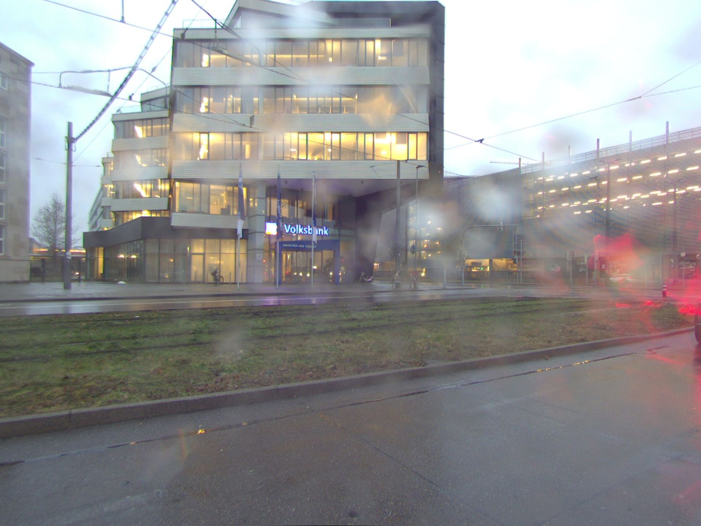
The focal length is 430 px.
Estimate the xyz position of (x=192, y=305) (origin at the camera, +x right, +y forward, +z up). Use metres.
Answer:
(-5.21, 14.01, -1.35)

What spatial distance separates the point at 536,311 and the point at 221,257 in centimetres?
2947

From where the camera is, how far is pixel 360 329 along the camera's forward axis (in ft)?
29.7

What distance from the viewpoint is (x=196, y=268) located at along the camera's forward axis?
123ft

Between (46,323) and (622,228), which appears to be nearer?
(46,323)

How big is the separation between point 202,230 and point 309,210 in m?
14.8

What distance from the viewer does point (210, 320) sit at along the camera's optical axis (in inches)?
421

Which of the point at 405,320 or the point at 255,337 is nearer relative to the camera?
the point at 255,337

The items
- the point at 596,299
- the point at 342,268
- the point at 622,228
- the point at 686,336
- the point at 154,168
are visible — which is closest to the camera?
the point at 686,336

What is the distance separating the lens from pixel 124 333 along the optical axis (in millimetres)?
8287

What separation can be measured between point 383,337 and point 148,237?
1370 inches

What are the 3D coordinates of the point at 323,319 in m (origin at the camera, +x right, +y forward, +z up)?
(-0.68, 10.80, -1.37)

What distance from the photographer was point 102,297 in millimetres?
16819

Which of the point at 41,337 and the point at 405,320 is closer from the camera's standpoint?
the point at 41,337

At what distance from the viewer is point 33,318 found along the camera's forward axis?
10.6 meters

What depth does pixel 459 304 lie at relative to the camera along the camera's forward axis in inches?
629

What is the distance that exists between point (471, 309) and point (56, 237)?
78.1 meters

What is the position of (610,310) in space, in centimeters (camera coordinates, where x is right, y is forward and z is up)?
(855, 1461, -151)

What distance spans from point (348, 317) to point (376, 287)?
1501 cm

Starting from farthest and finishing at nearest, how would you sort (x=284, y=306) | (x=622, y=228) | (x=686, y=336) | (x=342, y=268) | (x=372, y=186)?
(x=622, y=228)
(x=342, y=268)
(x=372, y=186)
(x=284, y=306)
(x=686, y=336)

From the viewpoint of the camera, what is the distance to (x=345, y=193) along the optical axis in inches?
1696

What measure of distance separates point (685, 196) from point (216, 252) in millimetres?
72553

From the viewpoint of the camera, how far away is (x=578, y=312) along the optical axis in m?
13.9
